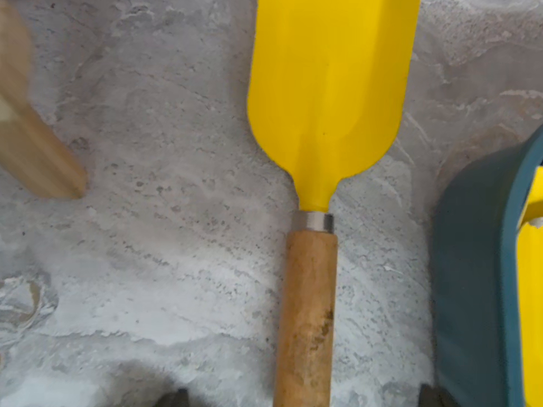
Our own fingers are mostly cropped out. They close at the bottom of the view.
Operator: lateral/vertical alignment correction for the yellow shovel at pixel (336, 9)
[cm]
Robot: right by 1.4 cm / up by 8.0 cm
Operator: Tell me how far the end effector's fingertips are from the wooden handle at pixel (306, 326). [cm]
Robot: about 4.3 cm
